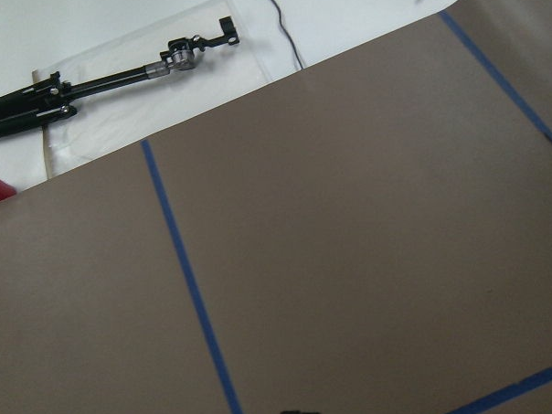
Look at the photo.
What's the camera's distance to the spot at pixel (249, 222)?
~0.45 metres.
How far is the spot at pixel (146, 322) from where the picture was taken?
~0.43 metres.
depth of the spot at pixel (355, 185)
~0.45 metres.
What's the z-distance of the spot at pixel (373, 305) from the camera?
~0.40 metres.
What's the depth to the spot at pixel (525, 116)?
~0.45 metres.
